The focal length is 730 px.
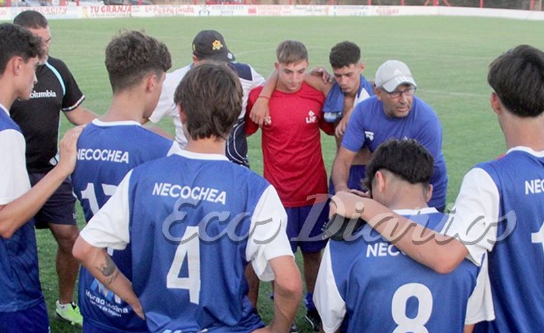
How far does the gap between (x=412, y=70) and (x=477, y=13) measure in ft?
115

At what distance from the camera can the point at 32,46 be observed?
371 centimetres

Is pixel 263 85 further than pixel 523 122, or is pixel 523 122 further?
pixel 263 85

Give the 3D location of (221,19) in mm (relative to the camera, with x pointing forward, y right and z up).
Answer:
(40310, -2633, 7840)

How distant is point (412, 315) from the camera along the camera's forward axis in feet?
8.60

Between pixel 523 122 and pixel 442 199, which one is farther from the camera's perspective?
pixel 442 199

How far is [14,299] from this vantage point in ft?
11.8

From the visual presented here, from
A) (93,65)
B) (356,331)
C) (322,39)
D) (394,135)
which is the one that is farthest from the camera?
(322,39)

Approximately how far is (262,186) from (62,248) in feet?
11.5

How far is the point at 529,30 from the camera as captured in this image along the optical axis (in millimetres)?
38337

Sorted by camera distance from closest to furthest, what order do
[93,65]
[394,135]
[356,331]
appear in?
[356,331] < [394,135] < [93,65]

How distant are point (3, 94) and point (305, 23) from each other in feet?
120

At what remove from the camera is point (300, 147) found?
5.78m

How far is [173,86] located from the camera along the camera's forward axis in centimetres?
608

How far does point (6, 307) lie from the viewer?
358 centimetres

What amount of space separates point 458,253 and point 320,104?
11.1 feet

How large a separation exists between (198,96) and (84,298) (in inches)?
49.4

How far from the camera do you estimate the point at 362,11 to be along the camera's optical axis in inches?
1991

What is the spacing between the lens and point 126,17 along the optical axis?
39.9 m

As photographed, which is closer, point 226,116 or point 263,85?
point 226,116

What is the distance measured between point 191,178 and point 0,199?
1066 mm

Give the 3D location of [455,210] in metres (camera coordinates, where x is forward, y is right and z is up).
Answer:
(2.71, 0.70, -0.17)

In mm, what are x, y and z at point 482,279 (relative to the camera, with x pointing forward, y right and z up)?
(2748, 814, -436)
